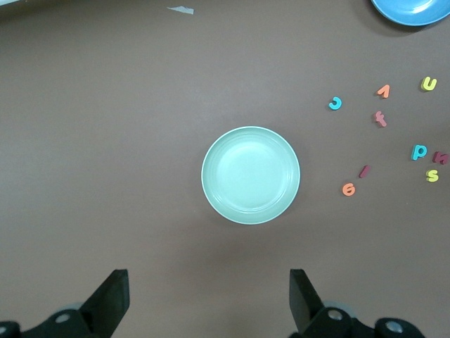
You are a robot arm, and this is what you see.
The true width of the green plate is 19.6 centimetres.
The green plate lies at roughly 56.2 centimetres from the camera.
